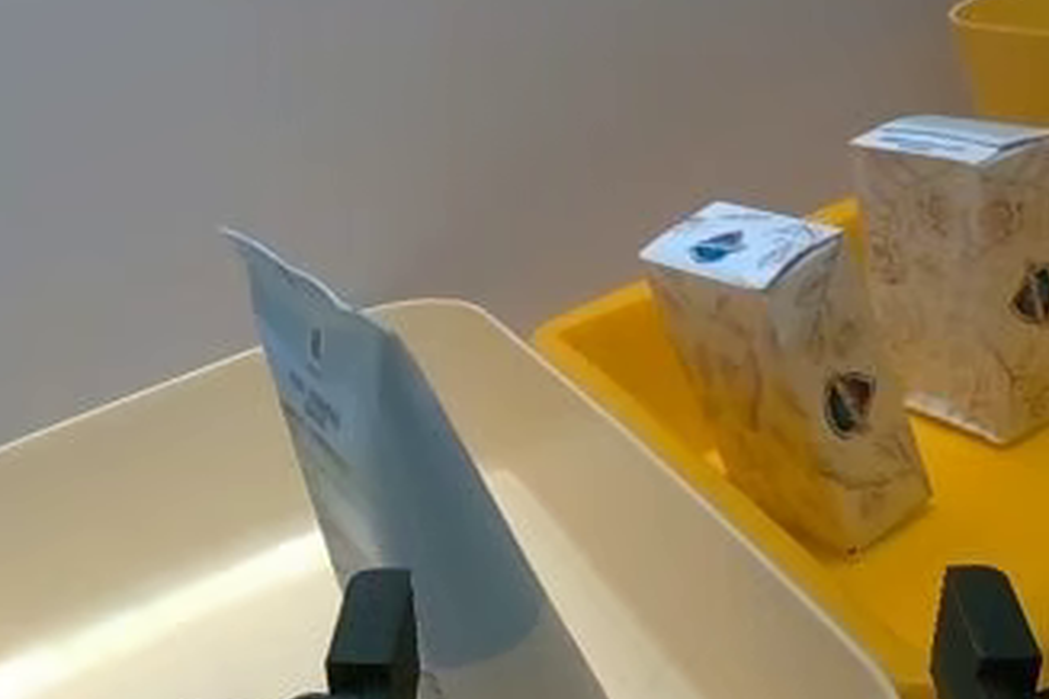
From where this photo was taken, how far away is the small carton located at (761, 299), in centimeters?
Roughly 34 centimeters.
